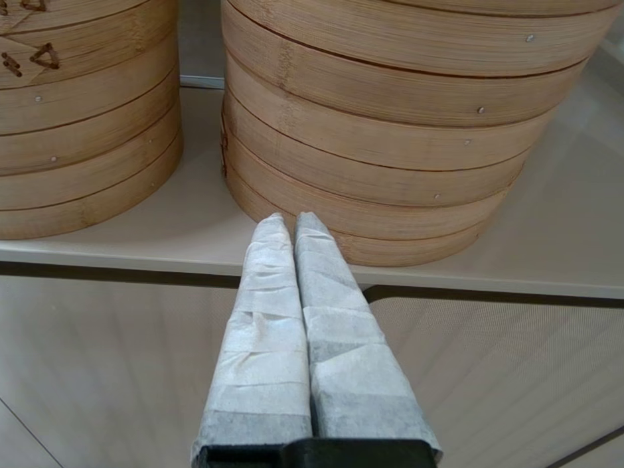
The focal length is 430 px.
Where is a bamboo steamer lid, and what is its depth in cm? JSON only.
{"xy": [391, 34], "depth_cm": 20.3}
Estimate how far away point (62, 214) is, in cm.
33.2
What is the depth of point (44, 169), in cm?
30.2
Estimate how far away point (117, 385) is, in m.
0.460
